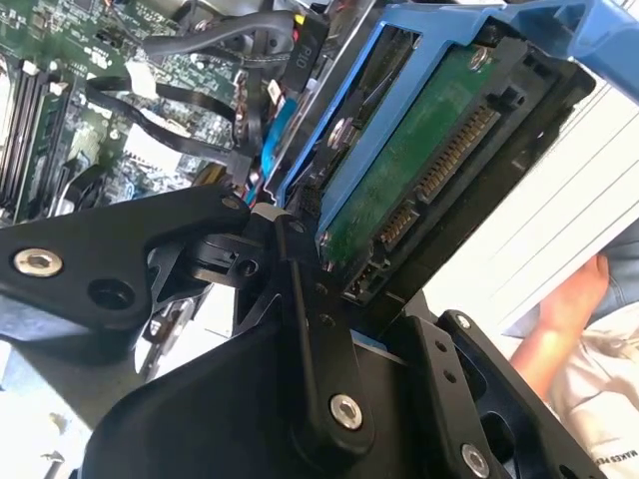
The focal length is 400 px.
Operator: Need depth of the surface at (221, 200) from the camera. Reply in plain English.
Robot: The estimated depth of the surface at (221, 200) from the camera is 10.8 centimeters.
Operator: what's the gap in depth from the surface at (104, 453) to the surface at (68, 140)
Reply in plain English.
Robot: Measured from the camera, the surface at (68, 140) sits behind the surface at (104, 453) by 28.5 centimeters.
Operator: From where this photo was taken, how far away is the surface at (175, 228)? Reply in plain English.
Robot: Relative to the camera, the surface at (175, 228) sits at a depth of 8.9 centimeters.
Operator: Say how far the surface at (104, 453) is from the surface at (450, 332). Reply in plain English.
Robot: The distance separating the surface at (104, 453) and the surface at (450, 332) is roughly 9.2 centimeters.
